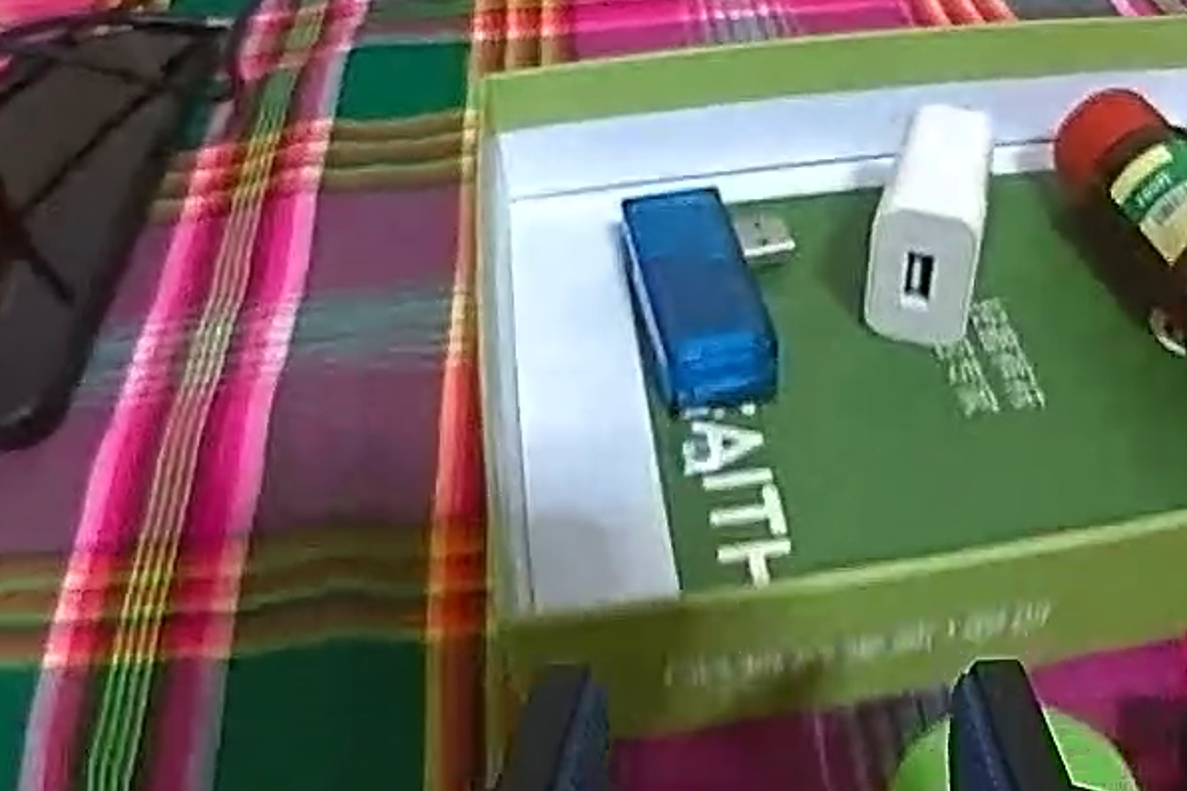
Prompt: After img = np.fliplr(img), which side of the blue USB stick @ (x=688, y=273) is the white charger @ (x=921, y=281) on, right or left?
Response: Left

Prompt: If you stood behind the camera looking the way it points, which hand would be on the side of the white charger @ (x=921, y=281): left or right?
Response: Right

